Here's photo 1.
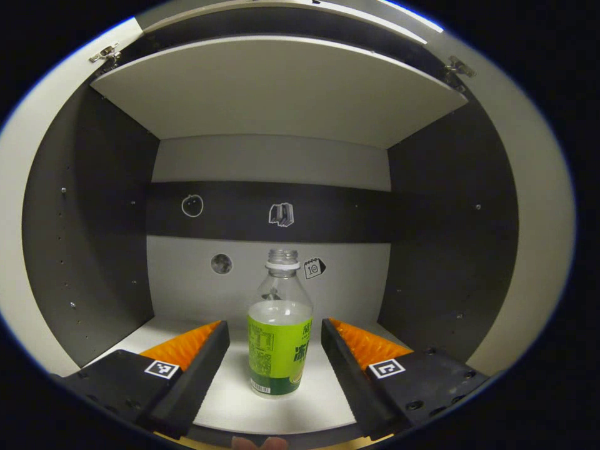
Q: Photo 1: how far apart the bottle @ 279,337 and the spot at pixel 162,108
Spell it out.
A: Thirty-eight centimetres.
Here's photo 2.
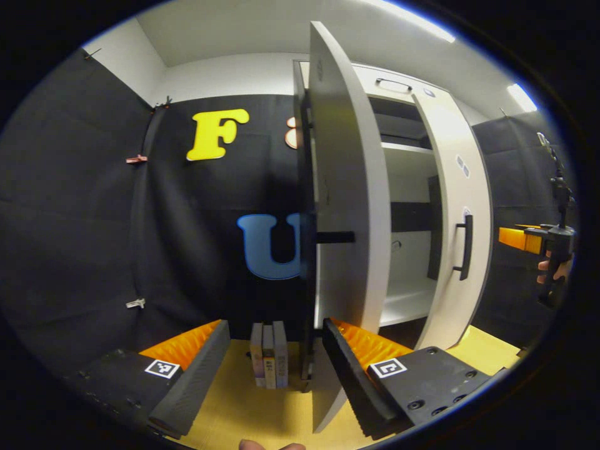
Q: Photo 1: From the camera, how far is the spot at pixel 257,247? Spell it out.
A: Thirty-three centimetres.
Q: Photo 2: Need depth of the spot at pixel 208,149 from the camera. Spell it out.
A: Seventy-six centimetres.
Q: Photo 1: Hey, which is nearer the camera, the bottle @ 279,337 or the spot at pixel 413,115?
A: The bottle @ 279,337.
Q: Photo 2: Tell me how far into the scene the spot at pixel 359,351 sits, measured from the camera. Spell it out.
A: Nine centimetres.
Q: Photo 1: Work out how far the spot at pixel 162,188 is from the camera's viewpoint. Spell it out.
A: Thirty centimetres.
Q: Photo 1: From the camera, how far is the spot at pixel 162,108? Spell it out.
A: Twenty centimetres.
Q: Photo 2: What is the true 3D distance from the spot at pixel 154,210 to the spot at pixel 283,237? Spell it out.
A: Fifty-eight centimetres.
